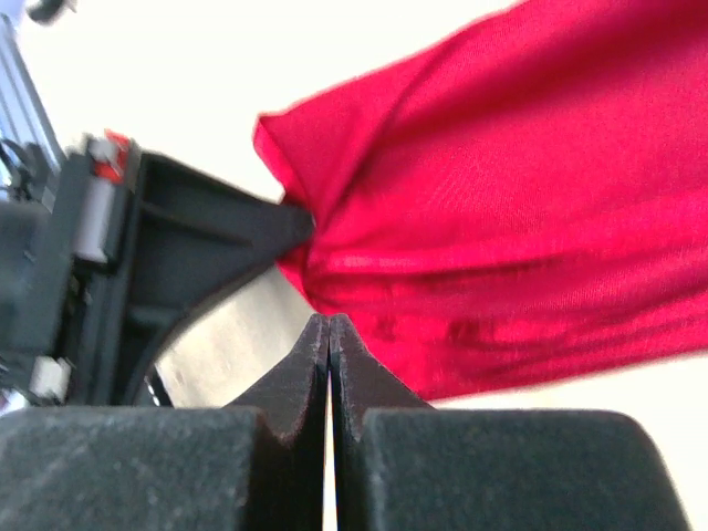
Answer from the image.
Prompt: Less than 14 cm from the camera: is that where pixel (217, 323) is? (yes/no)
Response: no

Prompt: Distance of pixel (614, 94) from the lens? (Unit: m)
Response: Roughly 0.150 m.

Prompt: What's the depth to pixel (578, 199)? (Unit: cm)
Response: It's about 15.5 cm away.

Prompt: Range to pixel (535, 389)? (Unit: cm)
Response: It's 16.8 cm away.

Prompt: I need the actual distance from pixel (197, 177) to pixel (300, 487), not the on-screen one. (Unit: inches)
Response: That's roughly 6.3 in.

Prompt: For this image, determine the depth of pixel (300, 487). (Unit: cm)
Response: About 5.4 cm.

